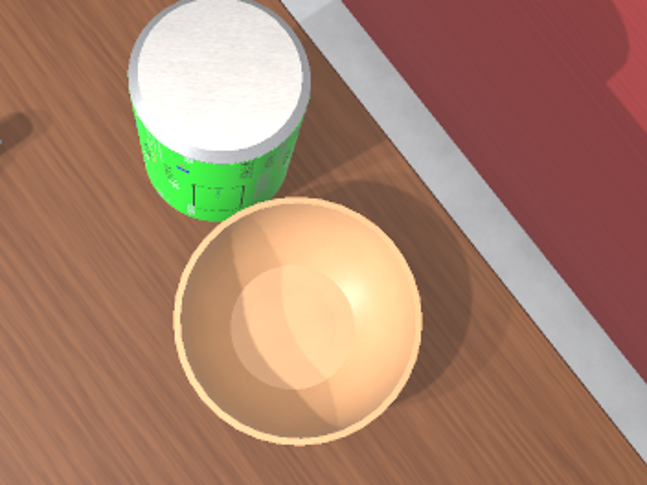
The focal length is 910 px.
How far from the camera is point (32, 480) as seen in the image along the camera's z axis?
431mm

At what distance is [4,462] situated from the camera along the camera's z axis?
432mm

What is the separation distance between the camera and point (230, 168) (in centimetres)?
37.2

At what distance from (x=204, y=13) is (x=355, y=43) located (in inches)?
35.08

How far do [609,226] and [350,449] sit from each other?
660mm

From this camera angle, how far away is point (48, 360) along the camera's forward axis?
44.3 cm

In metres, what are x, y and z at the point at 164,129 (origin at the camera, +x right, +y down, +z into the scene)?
(-0.063, -0.045, 0.361)

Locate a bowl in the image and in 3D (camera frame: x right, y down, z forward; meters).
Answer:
[298,320], at (-0.012, 0.039, 0.459)

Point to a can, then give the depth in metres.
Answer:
[217,103], 0.366 metres

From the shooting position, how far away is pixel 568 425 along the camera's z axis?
469 millimetres

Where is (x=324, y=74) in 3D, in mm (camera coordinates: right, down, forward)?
(1, -91, 492)

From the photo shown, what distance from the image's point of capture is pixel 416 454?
456 millimetres

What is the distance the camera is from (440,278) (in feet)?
1.564

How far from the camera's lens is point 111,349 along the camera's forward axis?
448mm
